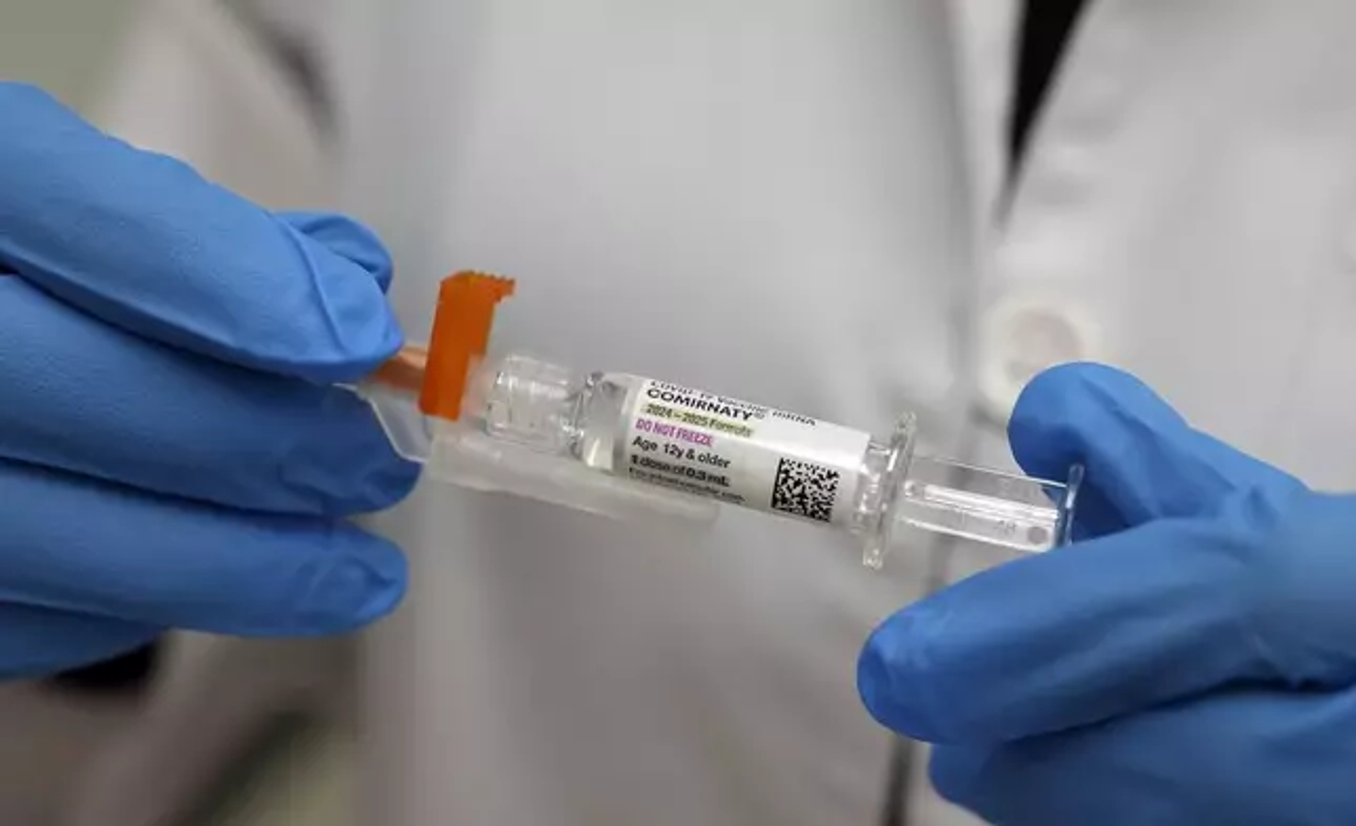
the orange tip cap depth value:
32.3 cm
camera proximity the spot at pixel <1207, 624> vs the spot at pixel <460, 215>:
the spot at pixel <1207, 624>
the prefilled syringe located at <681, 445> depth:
31.4 cm
